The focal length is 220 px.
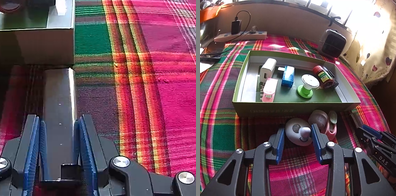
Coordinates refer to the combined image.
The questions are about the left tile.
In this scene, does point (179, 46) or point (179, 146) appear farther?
point (179, 46)

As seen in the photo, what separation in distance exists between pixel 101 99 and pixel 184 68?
0.07m

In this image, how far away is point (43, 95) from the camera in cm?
13.1

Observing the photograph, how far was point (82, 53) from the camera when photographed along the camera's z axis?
0.16 m

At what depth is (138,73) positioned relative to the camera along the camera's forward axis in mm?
158

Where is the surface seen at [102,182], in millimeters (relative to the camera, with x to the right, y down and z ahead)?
(3, 32, 78)

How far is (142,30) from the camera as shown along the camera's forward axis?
18.2 centimetres

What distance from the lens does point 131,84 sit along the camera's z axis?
0.500ft

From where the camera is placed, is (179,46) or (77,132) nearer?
(77,132)

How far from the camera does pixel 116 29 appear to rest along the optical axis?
18.0cm

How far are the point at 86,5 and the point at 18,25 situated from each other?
0.07 metres

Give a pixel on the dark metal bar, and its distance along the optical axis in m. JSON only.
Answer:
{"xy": [60, 109], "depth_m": 0.125}

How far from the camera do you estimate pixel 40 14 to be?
0.607 feet

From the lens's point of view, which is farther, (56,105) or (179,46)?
(179,46)

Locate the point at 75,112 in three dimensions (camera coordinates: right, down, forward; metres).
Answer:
(-0.013, 0.008, 0.126)

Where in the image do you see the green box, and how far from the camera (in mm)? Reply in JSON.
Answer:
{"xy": [2, 48], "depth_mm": 137}

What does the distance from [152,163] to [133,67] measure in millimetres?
72

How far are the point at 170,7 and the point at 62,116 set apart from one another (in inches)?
6.55

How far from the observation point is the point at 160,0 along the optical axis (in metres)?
0.21
